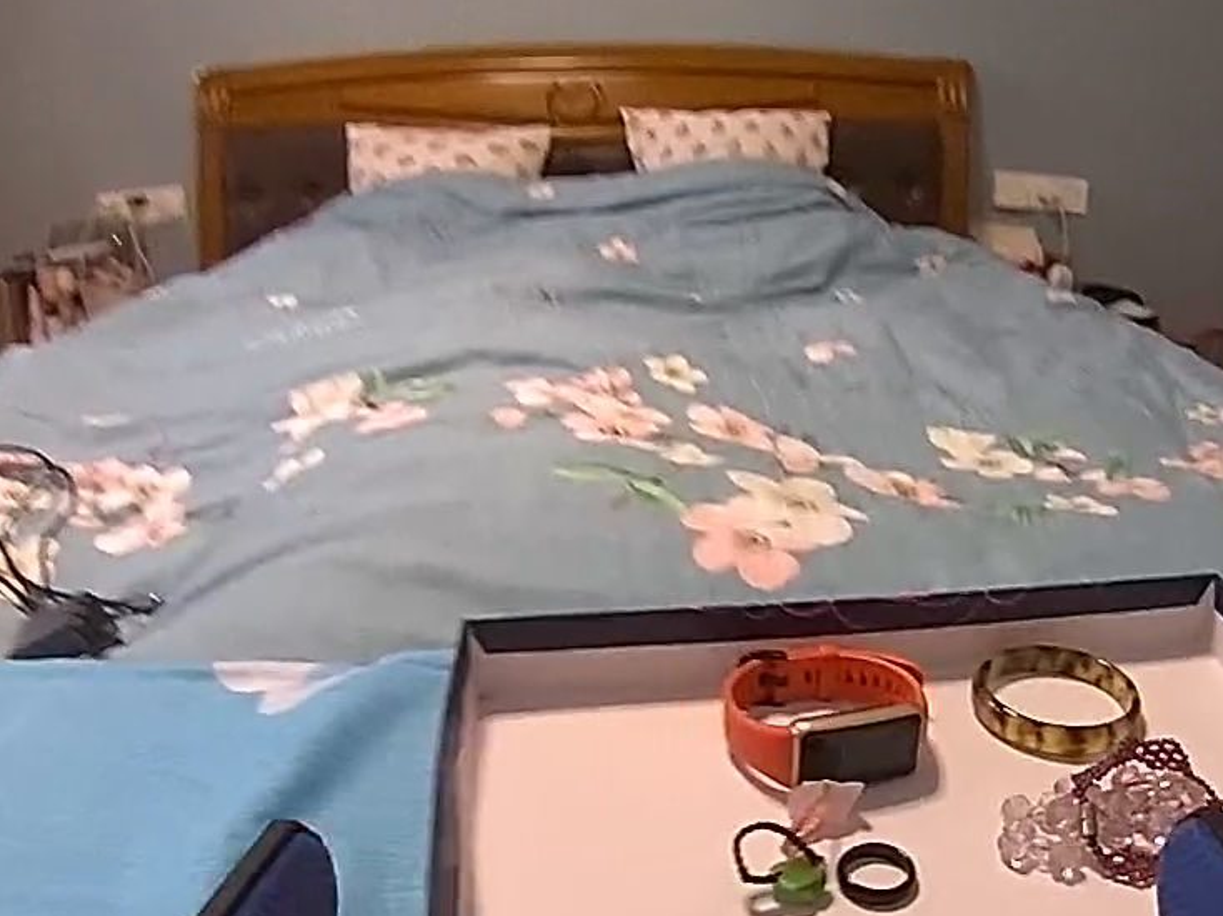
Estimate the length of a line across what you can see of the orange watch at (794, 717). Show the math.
Actual span ≈ 6.1 cm
Edges: (723, 721), (924, 710)
Span in the image = sqrt((924 - 723)^2 + (721 - 710)^2) = 201 px
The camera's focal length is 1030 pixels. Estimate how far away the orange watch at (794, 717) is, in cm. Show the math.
Depth = focal length * actual span / span in the image = 1030 * 6.1 / 201 = 31.3 cm
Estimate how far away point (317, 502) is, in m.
0.62
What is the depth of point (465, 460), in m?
0.65
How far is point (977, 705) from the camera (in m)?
0.35
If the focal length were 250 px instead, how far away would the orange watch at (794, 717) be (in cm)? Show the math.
Depth = focal length * actual span / span in the image = 250 * 6.1 / 201 = 7.6 cm
